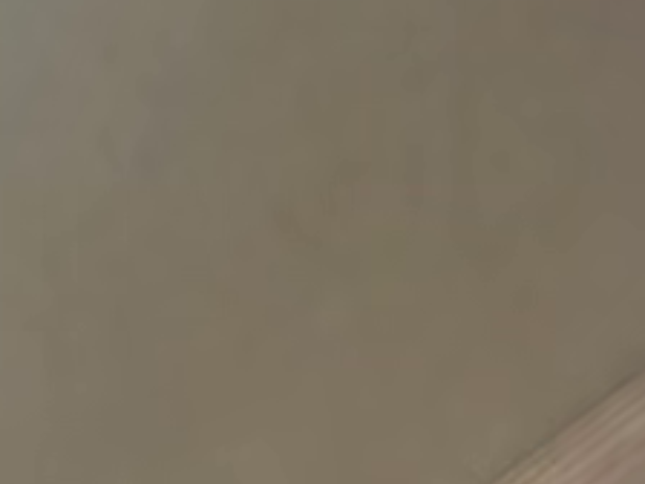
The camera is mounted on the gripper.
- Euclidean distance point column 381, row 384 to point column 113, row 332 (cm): 16
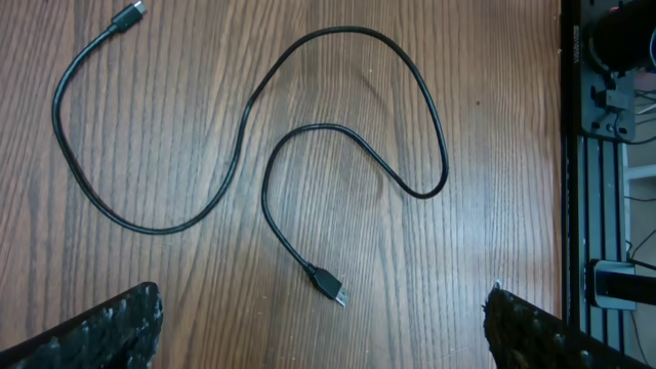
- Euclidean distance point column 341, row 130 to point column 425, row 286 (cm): 16
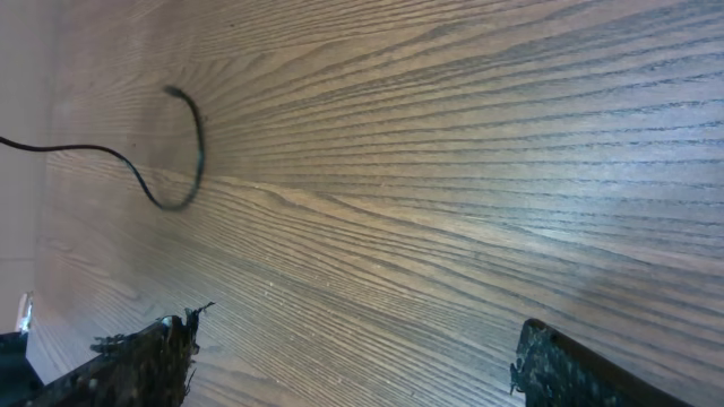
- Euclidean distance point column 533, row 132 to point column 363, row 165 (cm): 11
